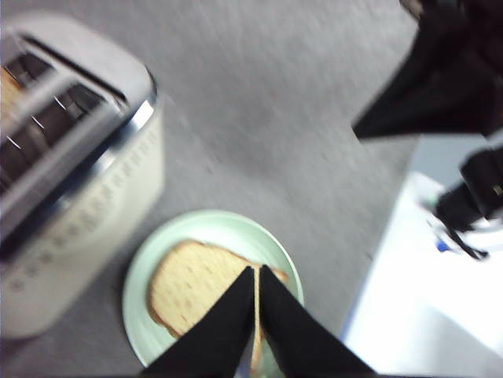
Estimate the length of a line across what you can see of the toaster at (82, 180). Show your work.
Actual size ~ 26.5 cm
Endpoints: (82, 25), (82, 290)
Apparent size = 290 - 25 = 265 px
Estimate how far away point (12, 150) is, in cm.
28.8
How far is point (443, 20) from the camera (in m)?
0.206
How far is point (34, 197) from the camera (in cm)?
25.4
